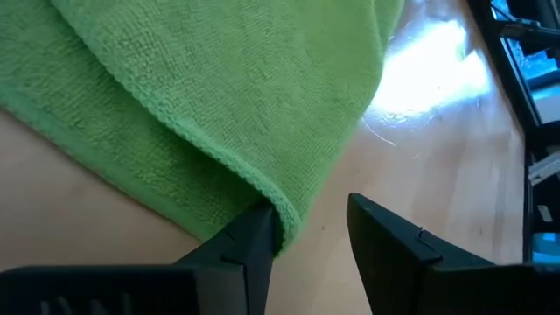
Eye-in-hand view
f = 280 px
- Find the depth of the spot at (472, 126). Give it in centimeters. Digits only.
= 34.0
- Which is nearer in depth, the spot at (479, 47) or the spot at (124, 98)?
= spot at (124, 98)
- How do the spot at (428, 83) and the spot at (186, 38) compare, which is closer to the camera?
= spot at (186, 38)
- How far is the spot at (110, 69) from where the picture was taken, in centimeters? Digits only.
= 9.1
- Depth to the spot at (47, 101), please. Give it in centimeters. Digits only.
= 8.2
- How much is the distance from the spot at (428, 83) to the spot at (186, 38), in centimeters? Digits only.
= 24.8
